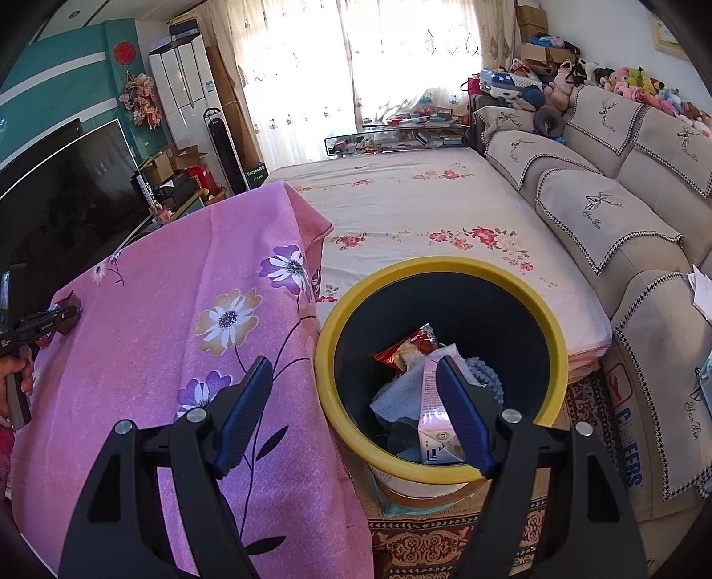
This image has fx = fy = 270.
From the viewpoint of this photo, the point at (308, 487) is 12.5 centimeters away.
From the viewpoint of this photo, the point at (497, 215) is 119.2 centimeters away.
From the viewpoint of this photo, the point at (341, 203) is 151.1 centimeters away.
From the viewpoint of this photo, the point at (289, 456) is 13.8 centimeters away.
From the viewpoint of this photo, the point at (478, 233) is 110.9 centimeters away.
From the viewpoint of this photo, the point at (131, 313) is 26.4 centimeters away.
